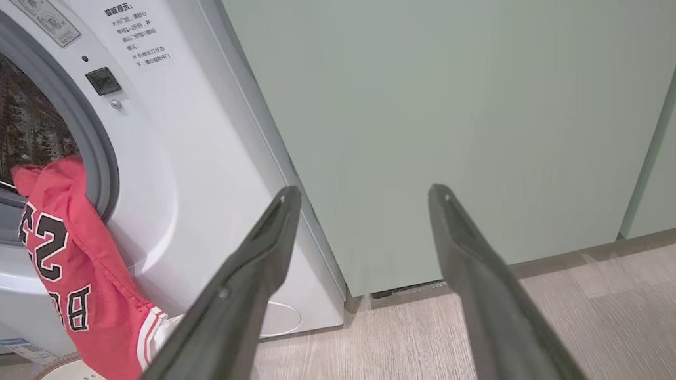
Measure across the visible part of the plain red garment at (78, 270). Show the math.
Real span ≈ 9.8 cm
Edges: (46, 288), (117, 250)
Span in the image = √((117 - 46)² + (288 - 250)²) = 81 px
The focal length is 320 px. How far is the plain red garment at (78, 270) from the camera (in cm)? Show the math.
Distance = focal length · real span / span in the image = 320 · 9.8 / 81 = 38.7 cm
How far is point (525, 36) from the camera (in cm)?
29.7
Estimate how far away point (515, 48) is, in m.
0.30
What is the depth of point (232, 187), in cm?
35.3
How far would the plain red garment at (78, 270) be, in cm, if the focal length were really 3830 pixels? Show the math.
Distance = focal length · real span / span in the image = 3830 · 9.8 / 81 = 463.4 cm
